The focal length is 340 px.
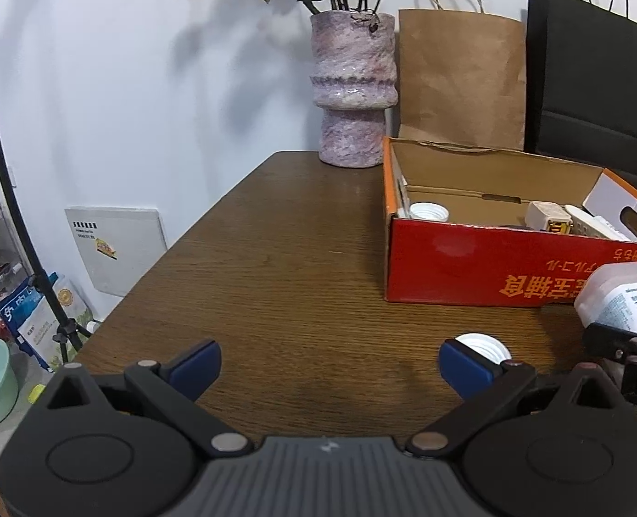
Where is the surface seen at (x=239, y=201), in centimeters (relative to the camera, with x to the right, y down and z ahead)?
(-10.1, -7.3, 42.6)

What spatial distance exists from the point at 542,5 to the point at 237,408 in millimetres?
613

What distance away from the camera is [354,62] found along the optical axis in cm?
41.4

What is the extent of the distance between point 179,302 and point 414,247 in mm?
186

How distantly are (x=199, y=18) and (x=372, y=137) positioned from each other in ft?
1.42

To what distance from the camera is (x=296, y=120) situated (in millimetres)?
607

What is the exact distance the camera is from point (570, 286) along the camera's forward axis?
21.4 centimetres

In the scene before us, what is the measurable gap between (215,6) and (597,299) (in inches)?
28.48

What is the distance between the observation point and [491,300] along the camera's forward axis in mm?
235

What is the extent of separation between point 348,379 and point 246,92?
1.907 feet

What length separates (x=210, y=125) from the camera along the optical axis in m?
0.65

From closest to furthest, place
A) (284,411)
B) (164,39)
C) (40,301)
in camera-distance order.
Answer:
1. (284,411)
2. (164,39)
3. (40,301)

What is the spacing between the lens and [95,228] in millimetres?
886

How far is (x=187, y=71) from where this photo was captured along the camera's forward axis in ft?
1.94

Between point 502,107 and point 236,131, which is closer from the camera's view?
point 502,107

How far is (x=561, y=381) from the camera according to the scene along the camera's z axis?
0.255 ft

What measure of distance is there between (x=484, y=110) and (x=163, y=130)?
64.9 centimetres

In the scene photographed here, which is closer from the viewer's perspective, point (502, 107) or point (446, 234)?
point (446, 234)

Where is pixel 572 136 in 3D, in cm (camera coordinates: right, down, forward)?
(38.3, -18.7, 38.9)

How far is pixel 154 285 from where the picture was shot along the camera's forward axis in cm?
28.2

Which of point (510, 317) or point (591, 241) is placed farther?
point (510, 317)

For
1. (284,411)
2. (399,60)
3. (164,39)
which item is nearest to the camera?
(284,411)

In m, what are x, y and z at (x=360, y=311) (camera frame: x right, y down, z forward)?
(0.030, 0.039, 0.246)
